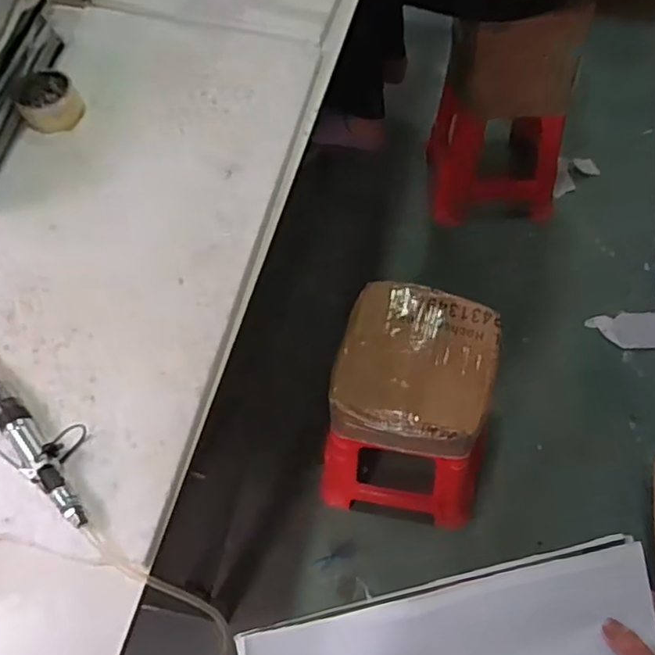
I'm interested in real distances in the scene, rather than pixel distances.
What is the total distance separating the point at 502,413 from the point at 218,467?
2.455ft

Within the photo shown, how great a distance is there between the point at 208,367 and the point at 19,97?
21.14 inches

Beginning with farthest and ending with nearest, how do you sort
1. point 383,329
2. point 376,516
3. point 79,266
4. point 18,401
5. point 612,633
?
1. point 376,516
2. point 383,329
3. point 79,266
4. point 18,401
5. point 612,633

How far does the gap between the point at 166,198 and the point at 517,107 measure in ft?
3.984

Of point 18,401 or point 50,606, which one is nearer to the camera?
point 50,606

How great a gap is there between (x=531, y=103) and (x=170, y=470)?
151.8 cm

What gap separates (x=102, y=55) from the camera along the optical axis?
1117 mm

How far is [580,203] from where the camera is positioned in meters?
2.079

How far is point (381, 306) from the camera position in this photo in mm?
1202

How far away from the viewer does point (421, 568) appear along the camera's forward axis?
4.815ft

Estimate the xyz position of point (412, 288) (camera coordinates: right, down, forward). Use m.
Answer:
(0.181, -0.072, 1.242)

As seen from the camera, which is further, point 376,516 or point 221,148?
point 376,516

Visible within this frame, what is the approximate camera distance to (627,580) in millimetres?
485

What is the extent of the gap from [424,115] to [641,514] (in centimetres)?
150.7

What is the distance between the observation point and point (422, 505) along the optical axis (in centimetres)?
138.9

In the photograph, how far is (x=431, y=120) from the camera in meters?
2.195

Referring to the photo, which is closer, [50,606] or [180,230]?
[50,606]

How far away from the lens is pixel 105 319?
32.91 inches

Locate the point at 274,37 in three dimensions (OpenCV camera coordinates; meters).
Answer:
(-0.075, -0.477, 1.123)

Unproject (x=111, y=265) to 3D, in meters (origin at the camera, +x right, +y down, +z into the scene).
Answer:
(-0.280, -0.073, 0.879)

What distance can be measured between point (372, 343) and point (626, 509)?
0.917 metres

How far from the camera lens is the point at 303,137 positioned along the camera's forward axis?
1.009 metres

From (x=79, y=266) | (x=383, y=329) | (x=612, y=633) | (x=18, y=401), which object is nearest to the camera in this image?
(x=612, y=633)
